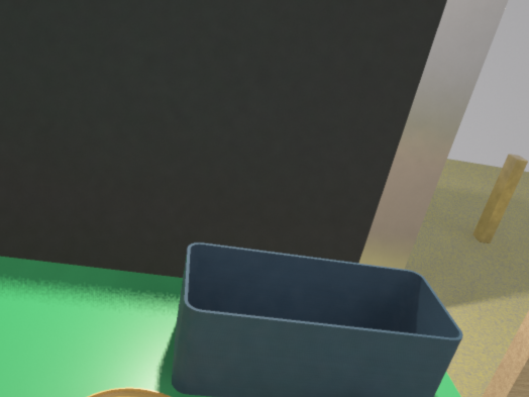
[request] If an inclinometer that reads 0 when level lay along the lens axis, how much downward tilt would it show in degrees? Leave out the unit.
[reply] 22
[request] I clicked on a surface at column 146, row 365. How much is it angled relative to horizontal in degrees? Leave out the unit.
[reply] 0
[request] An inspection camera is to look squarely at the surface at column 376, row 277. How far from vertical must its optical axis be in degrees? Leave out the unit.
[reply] 90
